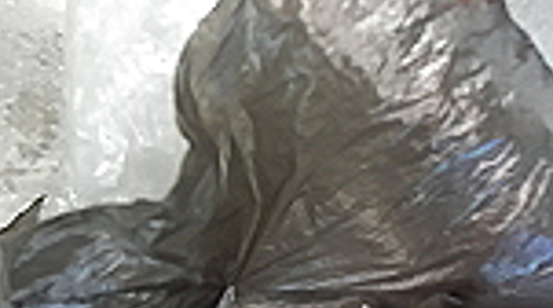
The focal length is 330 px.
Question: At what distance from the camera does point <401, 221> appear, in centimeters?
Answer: Maybe 11.6 cm.

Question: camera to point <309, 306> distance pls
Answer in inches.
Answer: 4.6 in or so.

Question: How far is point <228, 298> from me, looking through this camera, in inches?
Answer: It's 4.5 in away.

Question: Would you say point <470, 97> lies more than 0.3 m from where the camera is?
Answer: no

